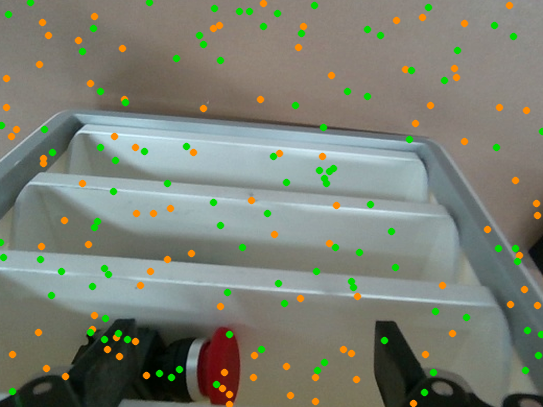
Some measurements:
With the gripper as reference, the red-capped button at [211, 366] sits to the left.
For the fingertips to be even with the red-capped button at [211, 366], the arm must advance 0.021m.
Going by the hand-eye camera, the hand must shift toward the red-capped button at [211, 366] down.
